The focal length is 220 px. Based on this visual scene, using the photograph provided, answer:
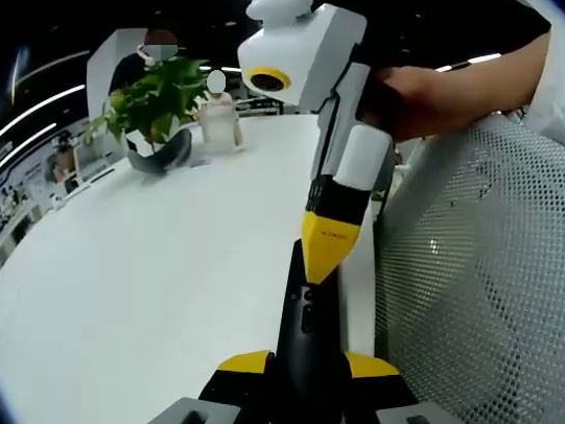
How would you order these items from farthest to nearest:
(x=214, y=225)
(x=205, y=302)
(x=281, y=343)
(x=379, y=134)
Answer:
1. (x=214, y=225)
2. (x=205, y=302)
3. (x=281, y=343)
4. (x=379, y=134)

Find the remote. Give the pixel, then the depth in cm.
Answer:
(310, 329), 11.5 cm

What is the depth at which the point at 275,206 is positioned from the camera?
286mm

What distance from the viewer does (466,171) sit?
0.384 feet

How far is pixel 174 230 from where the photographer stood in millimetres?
259

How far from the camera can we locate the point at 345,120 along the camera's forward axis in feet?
0.307

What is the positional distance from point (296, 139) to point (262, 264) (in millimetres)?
516

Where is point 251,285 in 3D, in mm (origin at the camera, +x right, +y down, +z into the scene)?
(-27, 60, 175)

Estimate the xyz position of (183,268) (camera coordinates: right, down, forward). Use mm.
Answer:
(-99, 52, 197)

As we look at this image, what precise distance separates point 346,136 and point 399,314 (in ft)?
0.426

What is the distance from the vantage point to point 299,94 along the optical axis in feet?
0.414

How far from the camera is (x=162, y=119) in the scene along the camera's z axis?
0.467m

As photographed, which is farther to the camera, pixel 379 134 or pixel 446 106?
pixel 446 106

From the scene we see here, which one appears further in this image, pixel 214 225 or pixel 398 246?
pixel 214 225

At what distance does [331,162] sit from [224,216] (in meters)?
0.202

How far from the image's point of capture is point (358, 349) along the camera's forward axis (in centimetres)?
11.6

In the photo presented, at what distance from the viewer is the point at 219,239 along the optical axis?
233mm

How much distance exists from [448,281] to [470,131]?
0.118 m

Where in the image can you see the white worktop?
(141, 298)
